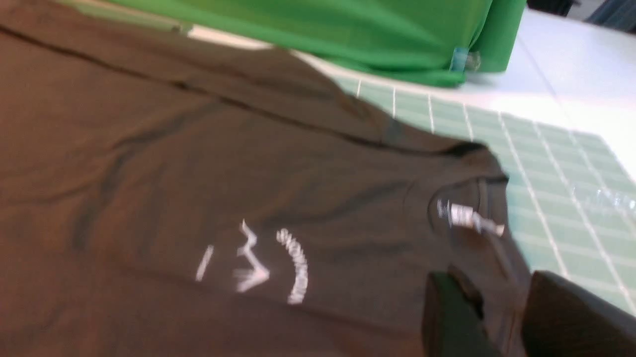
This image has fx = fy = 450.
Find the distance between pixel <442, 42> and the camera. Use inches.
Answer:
About 24.8 inches.
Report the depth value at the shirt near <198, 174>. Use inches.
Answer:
About 15.1 inches.
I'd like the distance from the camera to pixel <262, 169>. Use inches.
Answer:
About 16.1 inches.
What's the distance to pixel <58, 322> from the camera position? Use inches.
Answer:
About 10.0 inches.
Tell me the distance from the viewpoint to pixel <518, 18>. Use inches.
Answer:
About 25.1 inches.
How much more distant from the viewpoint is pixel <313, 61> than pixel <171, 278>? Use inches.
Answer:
About 13.6 inches.
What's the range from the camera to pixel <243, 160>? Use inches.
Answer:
About 16.3 inches.
